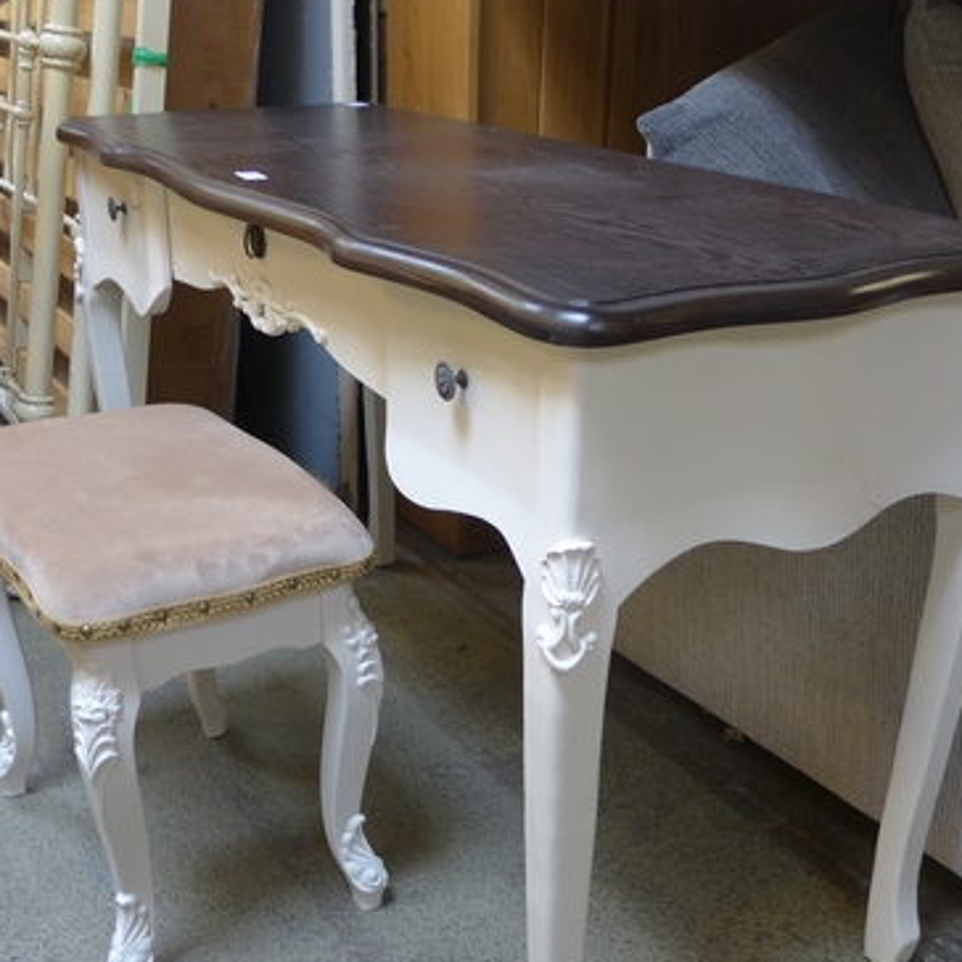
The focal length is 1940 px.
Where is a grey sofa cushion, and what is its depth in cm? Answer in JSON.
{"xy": [810, 117], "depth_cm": 238.6}
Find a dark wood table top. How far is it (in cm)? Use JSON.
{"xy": [558, 225], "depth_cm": 178.3}
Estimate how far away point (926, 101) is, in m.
2.59
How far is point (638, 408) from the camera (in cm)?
159.5
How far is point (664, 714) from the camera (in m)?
2.67
